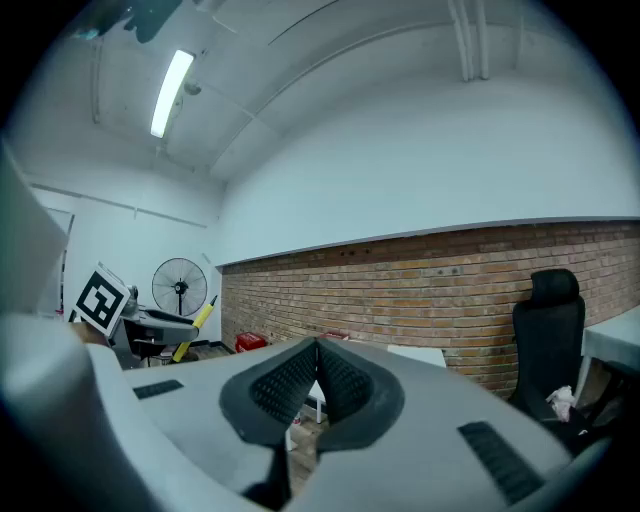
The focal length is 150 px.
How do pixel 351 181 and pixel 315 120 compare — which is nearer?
pixel 351 181

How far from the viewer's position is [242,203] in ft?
6.117

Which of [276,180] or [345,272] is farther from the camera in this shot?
[276,180]

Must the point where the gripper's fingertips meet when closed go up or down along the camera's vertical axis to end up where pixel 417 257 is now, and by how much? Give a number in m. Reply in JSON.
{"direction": "up", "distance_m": 0.051}

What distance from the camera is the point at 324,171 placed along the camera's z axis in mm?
1118

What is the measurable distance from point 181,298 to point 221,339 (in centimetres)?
122.1

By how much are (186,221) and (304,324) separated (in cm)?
245.1

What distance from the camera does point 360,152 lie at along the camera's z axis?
953 millimetres

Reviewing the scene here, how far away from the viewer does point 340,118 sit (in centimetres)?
110.5

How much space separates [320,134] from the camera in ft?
3.979

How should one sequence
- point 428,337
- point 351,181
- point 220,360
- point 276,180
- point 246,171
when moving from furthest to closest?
point 246,171
point 276,180
point 351,181
point 428,337
point 220,360

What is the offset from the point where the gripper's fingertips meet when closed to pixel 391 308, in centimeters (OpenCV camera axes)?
(44.5, 26.4, 75.1)

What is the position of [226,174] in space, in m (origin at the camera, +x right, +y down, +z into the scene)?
(-1.738, -1.531, 2.330)

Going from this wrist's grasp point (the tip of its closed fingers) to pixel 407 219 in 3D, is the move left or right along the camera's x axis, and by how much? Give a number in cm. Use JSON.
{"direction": "right", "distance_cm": 48.2}

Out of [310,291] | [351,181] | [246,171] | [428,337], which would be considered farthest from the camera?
[246,171]

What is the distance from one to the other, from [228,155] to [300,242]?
212.6cm

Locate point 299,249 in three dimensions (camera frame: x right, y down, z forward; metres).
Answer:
(-0.165, -0.060, 1.178)

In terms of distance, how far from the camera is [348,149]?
101.2 centimetres

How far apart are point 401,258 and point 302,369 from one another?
36.78 inches

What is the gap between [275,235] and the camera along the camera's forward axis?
4.434 feet

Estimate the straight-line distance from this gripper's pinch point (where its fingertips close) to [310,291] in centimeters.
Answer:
113.8

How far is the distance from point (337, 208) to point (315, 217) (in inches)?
7.36

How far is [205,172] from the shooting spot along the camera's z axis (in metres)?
2.171

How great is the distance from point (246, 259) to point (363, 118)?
1792 mm

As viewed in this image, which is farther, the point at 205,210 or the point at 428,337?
the point at 205,210

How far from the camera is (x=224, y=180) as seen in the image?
8.072ft

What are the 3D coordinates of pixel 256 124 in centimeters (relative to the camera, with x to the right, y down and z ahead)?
(-82.1, -170.4, 148.4)
